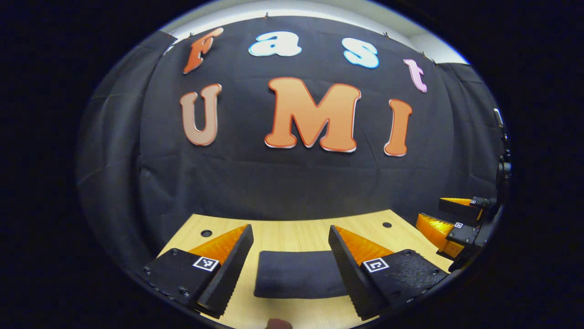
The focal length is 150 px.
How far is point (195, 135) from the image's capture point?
0.537 meters

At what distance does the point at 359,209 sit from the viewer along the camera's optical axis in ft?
2.006

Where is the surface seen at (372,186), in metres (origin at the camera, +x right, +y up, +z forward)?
(0.355, -0.091, 0.570)

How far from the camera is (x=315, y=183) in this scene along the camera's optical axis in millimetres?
586

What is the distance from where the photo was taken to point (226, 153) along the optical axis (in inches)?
22.47

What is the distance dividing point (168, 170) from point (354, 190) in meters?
0.880

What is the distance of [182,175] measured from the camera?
0.568 meters

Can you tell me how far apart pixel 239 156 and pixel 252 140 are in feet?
0.305

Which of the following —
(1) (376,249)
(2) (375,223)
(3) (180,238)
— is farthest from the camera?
(2) (375,223)

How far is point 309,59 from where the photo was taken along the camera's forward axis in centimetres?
43.7

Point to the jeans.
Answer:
(299, 274)

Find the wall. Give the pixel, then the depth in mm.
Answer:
(283, 183), 598 mm

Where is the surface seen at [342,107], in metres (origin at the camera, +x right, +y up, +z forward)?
(0.194, 0.262, 0.485)

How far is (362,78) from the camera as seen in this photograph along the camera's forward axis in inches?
17.03

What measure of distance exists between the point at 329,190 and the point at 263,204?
0.298m

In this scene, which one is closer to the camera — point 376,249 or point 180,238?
point 376,249

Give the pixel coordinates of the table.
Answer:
(292,233)

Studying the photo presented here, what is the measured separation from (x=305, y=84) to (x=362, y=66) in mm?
285

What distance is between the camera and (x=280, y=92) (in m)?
0.489

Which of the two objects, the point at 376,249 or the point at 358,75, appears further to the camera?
the point at 358,75
